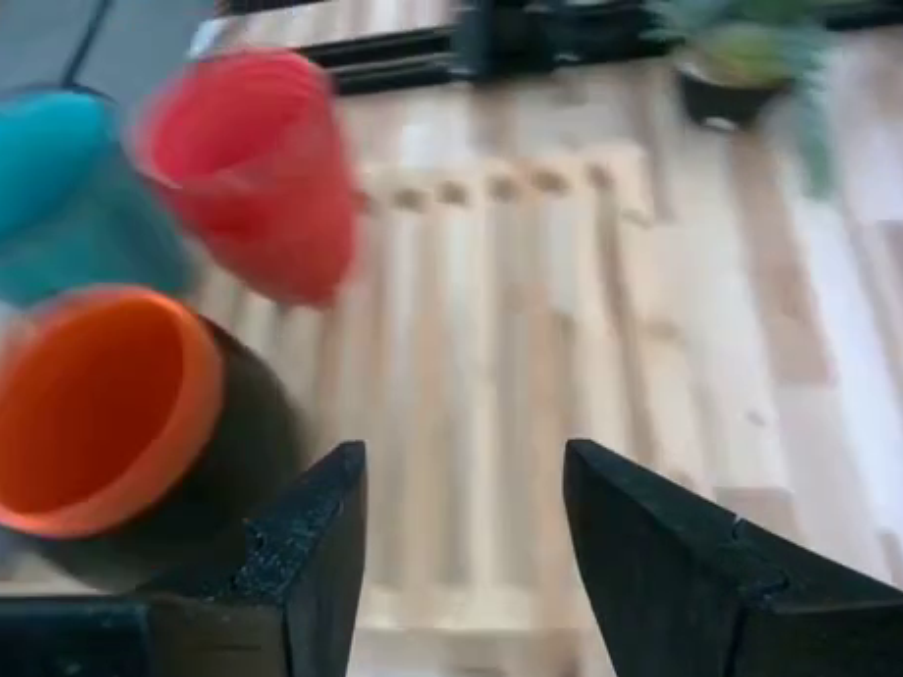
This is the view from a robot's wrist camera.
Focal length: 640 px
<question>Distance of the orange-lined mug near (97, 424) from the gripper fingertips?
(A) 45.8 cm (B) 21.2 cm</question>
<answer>B</answer>
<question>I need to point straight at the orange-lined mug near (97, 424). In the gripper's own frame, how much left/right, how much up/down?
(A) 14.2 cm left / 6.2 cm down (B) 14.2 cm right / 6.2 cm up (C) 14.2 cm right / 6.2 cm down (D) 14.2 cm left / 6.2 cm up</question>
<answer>A</answer>
